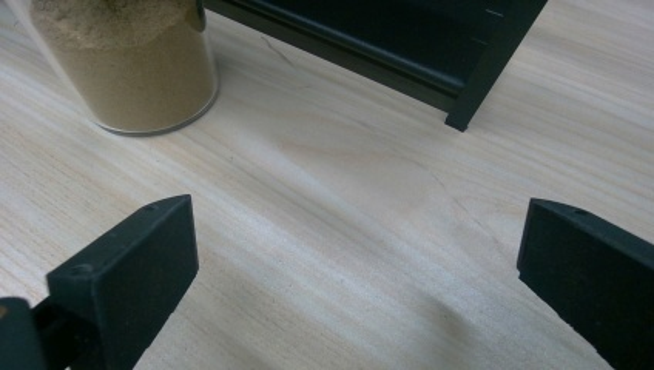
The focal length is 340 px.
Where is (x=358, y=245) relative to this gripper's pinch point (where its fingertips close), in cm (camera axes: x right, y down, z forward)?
(0.7, 2.3, 4.9)

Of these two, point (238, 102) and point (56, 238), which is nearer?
point (56, 238)

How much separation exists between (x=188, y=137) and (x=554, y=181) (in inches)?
8.41

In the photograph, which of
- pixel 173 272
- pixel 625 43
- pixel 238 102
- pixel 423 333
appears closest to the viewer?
pixel 173 272

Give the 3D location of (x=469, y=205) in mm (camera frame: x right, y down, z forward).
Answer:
(77, 11, 180)

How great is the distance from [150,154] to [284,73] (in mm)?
102

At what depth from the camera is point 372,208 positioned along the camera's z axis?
174 mm

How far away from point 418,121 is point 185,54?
0.14 m

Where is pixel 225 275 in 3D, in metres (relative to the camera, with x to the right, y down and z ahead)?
(-0.044, 0.040, 0.148)

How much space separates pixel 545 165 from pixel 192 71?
0.691ft

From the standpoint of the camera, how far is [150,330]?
0.218 ft

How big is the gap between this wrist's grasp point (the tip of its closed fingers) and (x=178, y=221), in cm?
5.6

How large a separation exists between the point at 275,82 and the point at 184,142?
73 millimetres

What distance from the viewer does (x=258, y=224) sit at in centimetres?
16.3

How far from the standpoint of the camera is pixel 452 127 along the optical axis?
21.3 centimetres

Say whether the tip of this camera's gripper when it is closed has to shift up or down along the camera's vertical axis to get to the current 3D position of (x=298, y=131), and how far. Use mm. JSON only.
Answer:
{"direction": "up", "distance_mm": 38}

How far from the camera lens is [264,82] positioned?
0.730ft

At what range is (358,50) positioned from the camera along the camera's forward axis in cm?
21.6

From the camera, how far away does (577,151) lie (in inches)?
8.31

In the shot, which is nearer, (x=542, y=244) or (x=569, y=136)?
(x=542, y=244)

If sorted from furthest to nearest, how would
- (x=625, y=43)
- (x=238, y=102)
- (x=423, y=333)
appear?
1. (x=625, y=43)
2. (x=238, y=102)
3. (x=423, y=333)

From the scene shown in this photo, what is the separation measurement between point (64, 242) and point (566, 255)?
190mm

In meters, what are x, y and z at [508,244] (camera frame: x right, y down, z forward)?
(0.092, 0.030, 0.169)

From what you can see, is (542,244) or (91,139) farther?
(91,139)

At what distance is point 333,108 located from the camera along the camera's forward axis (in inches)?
8.41

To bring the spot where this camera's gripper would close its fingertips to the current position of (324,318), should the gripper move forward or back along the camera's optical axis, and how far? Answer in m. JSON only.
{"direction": "forward", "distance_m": 0.029}

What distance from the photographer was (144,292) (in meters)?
0.06
